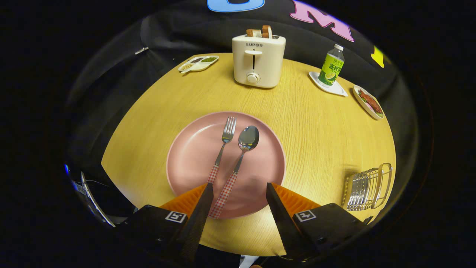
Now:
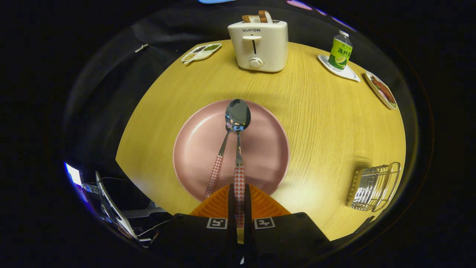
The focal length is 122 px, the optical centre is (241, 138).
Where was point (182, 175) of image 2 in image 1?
[174, 182]
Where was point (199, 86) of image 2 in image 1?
[195, 97]
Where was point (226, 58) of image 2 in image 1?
[223, 71]
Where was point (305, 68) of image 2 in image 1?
[296, 85]
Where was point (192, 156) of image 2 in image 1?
[186, 164]
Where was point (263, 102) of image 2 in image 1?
[257, 117]
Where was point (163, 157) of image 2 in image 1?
[153, 165]
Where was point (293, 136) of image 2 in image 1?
[286, 148]
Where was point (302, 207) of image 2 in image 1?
hidden
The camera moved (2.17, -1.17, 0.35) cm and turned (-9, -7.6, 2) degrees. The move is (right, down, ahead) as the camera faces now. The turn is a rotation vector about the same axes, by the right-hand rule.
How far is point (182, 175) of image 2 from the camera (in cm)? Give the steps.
In image 1: (174, 182)
Lens distortion: too large to triangulate
Depth by eye ≈ 19.2 cm
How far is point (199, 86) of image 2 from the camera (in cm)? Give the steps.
In image 1: (195, 97)
Lens distortion: too large to triangulate
Depth by eye ≈ 29.6 cm
